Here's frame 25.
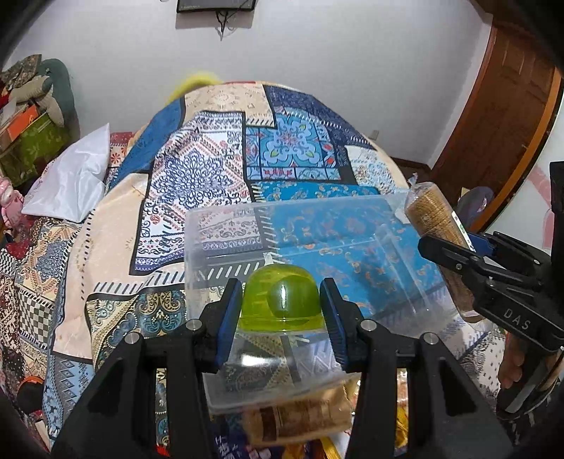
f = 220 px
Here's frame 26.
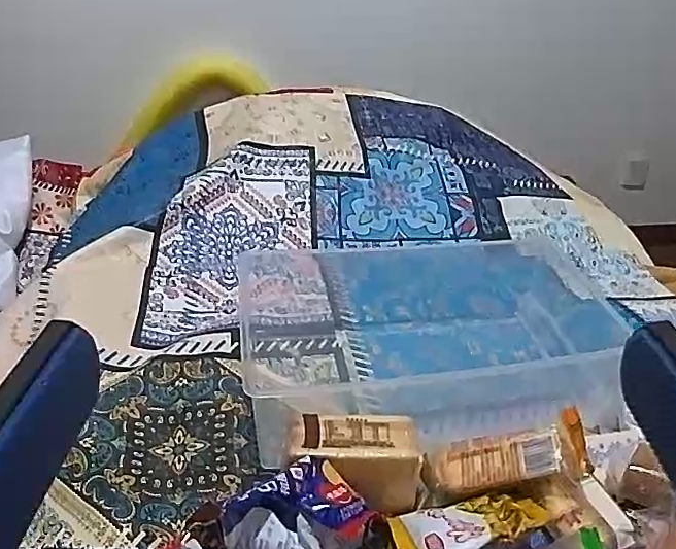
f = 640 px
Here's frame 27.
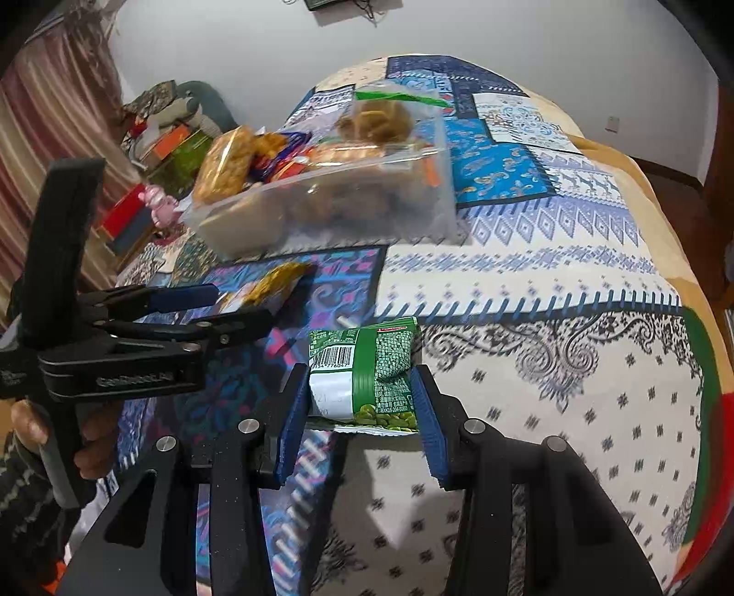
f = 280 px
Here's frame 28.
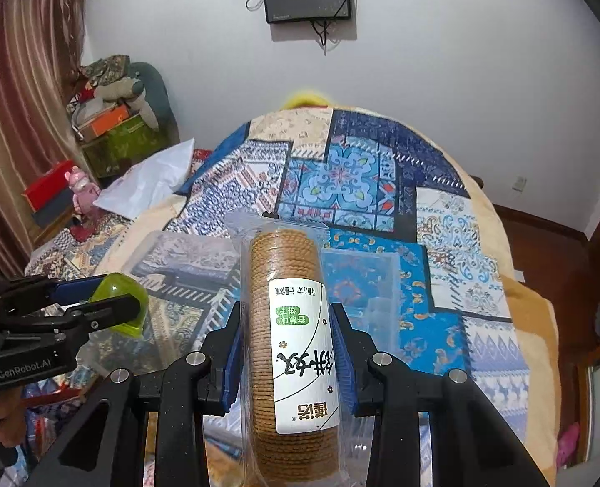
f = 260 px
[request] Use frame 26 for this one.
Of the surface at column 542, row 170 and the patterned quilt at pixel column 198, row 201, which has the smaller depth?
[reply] the patterned quilt at pixel column 198, row 201
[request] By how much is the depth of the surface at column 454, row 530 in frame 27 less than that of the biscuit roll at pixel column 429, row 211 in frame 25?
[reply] 3.6 cm
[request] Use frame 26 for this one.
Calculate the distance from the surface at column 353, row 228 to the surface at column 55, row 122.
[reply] 123.0 cm
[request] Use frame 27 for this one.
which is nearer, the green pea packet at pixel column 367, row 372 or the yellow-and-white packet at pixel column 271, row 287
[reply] the green pea packet
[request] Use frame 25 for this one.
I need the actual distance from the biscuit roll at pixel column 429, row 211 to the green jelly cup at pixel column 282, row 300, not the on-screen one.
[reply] 12.0 cm
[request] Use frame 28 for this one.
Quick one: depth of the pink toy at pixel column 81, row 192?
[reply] 74.2 cm
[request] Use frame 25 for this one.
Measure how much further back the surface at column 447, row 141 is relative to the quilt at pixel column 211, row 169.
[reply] 115.7 cm
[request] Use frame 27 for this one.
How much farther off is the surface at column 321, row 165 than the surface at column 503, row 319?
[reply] 3.7 cm
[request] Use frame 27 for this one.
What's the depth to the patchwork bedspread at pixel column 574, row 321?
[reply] 12.6 cm
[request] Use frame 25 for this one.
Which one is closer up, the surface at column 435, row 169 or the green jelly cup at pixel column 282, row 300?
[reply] the green jelly cup at pixel column 282, row 300
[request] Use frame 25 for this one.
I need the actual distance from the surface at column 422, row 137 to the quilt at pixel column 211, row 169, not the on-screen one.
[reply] 204.0 cm
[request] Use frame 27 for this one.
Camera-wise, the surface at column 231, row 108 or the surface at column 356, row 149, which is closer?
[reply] the surface at column 356, row 149
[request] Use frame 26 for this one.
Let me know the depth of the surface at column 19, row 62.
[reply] 149.3 cm
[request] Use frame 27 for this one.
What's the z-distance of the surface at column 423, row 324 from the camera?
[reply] 16.4 cm
